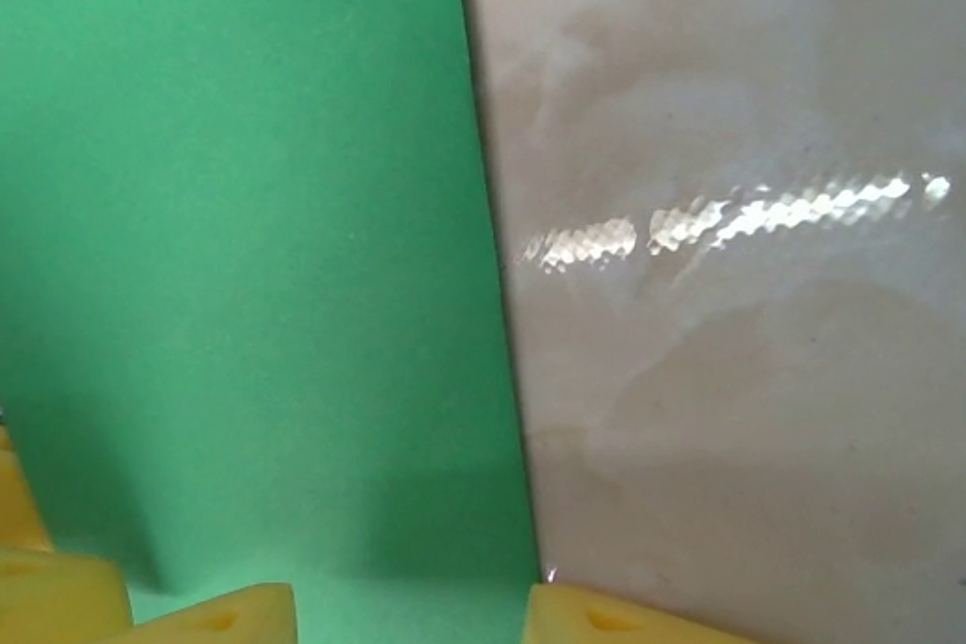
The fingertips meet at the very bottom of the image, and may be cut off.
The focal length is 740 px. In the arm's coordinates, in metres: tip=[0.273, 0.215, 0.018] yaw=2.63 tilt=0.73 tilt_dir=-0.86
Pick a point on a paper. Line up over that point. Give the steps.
Paper: at (224, 241)
Going straight down, the gripper lands at: (447, 596)
Error right in the image ≈ -0.035 m
Error up in the image ≈ 0.046 m
Image right, in the arm's axes = (cos(yaw), sin(yaw)) = (cos(2.63), sin(2.63)) = (-0.872, 0.490)
Image up, in the arm's axes = (-sin(yaw), cos(yaw)) = (-0.490, -0.872)
Move = error right × image right + error up × image up = -0.035 × (-0.872, 0.490) + 0.046 × (-0.490, -0.872) = (0.008, -0.057) m
New position = tip + move = (0.273, 0.215) + (0.008, -0.057) = (0.281, 0.158) m
Length of the move = √(0.008² + (-0.057)²) = 0.058 m
Lined up before the move (within 0.02 m)? 0.058 ≥ 0.02, so no
